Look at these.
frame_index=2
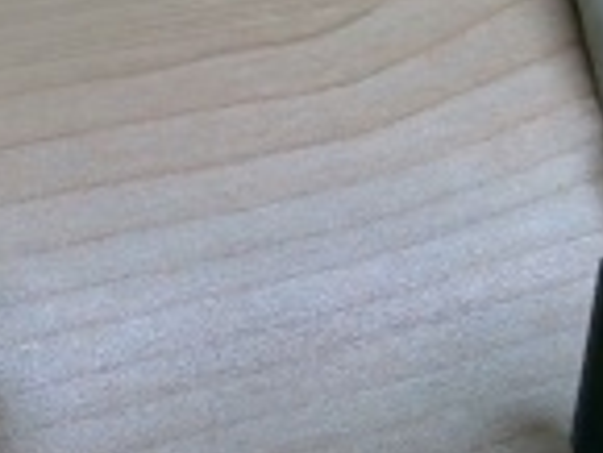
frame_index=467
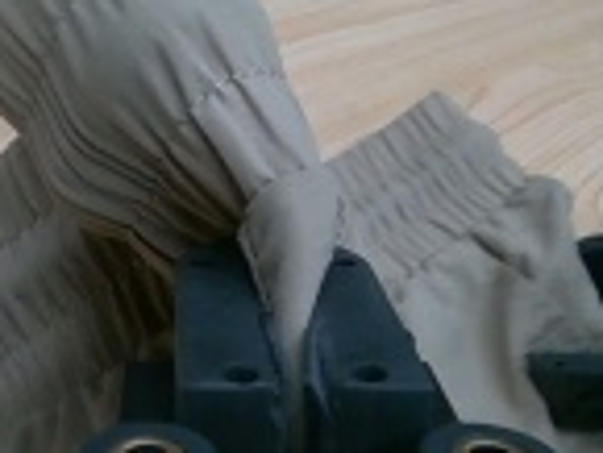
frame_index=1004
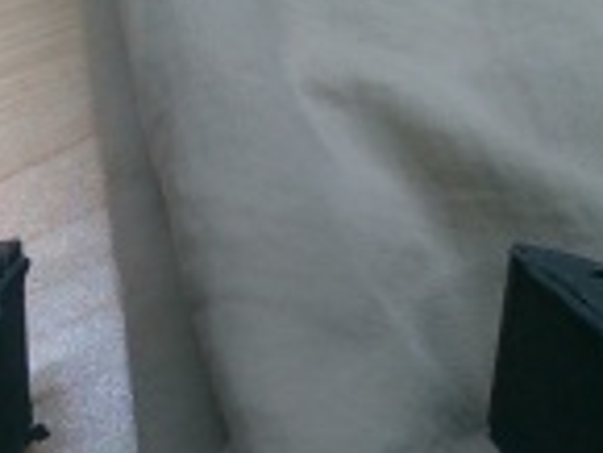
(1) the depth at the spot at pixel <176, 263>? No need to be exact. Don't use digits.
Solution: Four inches.
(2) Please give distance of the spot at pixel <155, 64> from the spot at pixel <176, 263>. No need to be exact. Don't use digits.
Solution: One inch.
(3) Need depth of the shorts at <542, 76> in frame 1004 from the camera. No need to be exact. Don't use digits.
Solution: Five inches.
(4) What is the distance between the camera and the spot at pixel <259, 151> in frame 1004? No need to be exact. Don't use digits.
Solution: Four inches.
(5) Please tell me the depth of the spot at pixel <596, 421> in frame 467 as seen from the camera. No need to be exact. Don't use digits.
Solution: Eleven inches.
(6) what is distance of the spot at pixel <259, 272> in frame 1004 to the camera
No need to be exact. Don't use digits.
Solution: Four inches.
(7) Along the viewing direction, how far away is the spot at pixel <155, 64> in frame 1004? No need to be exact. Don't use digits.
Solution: Four inches.
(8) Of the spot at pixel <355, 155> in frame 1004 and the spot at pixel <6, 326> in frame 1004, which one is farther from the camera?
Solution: The spot at pixel <355, 155> in frame 1004.
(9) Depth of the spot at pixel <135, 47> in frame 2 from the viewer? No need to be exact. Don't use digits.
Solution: Five inches.
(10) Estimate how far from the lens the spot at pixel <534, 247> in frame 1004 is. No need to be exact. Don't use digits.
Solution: Four inches.
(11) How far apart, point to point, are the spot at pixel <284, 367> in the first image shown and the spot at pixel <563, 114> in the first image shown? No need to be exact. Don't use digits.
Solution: Two inches.
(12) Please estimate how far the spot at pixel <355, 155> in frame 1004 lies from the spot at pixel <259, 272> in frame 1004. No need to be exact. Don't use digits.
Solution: One inch.
